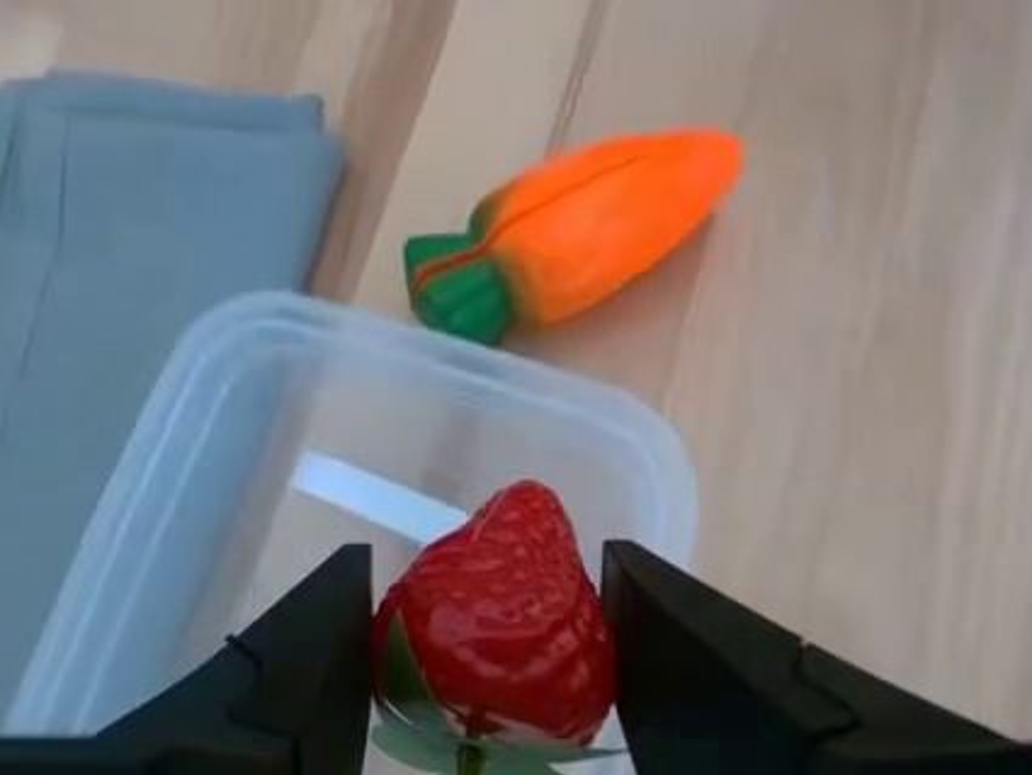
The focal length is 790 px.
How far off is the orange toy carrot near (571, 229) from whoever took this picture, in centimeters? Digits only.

18.3

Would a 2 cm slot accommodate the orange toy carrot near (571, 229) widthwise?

No

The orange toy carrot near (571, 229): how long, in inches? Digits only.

3.5

